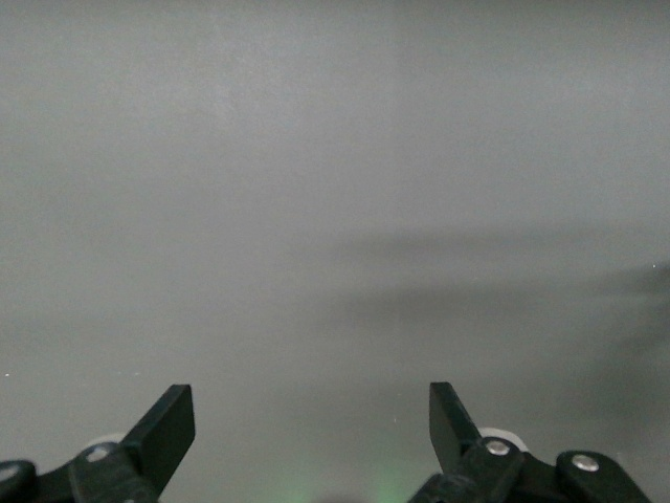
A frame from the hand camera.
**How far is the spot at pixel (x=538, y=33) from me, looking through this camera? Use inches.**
About 18.8 inches from the camera.

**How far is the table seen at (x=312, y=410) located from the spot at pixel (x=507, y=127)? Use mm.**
roughly 476 millimeters

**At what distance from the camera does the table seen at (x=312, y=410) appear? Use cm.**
About 60.7 centimeters.

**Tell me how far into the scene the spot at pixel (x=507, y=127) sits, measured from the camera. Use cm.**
The depth is 50.5 centimeters.

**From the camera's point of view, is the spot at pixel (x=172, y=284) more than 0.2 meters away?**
yes

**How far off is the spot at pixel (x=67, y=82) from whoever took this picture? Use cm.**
Somewhere near 48.4 centimeters.

